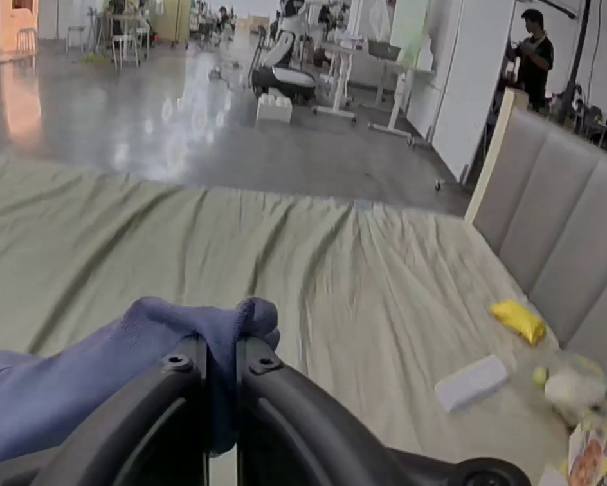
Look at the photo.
How far does the camera sit from the spot at pixel x=438, y=149? Answer in metres. Answer in JSON.
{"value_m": 3.06}
The spot at pixel x=235, y=126 vs the spot at pixel x=348, y=353, which is nearer the lens? Answer in JSON.
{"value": "spot at pixel x=348, y=353"}
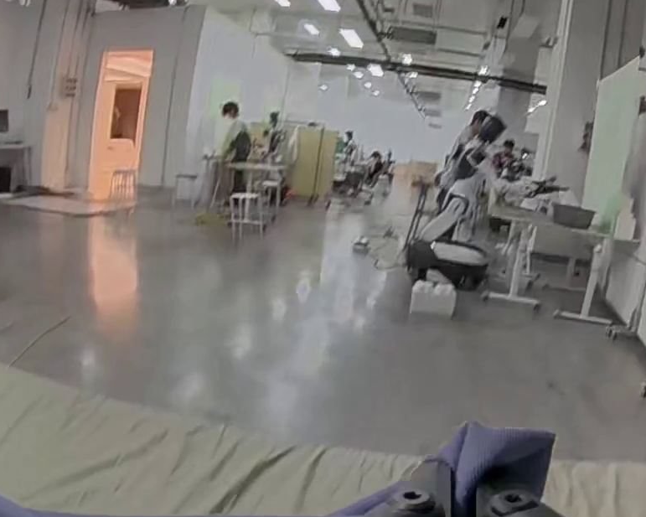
How far does the camera sit from the spot at pixel x=105, y=3? Answer in metres. Answer in JSON.
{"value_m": 6.92}
The spot at pixel x=136, y=387 vs the spot at pixel x=313, y=85, which is nearer the lens? Answer in JSON.
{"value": "spot at pixel x=136, y=387"}
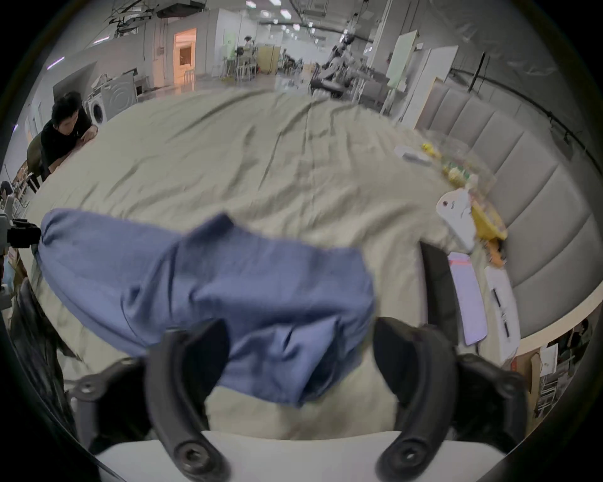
How far does the camera sit from the spot at pixel x=155, y=218? Answer in metres. Answer in JSON.
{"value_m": 0.19}
The spot at pixel x=303, y=152 vs the spot at pixel x=205, y=245, which is nearer the lens? Answer in JSON.
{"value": "spot at pixel x=205, y=245"}
